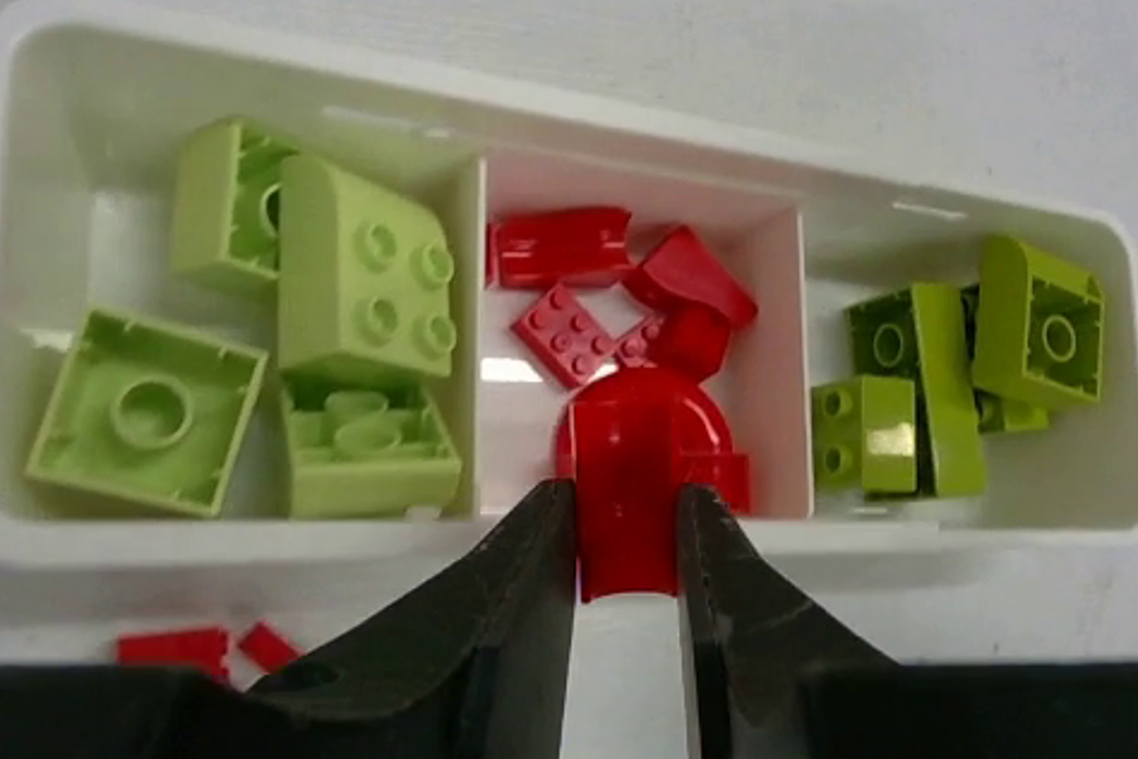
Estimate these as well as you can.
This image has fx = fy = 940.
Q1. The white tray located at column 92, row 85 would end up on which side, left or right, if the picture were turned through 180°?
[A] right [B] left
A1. [A]

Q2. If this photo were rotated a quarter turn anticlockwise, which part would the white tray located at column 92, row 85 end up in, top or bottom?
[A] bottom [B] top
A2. [A]

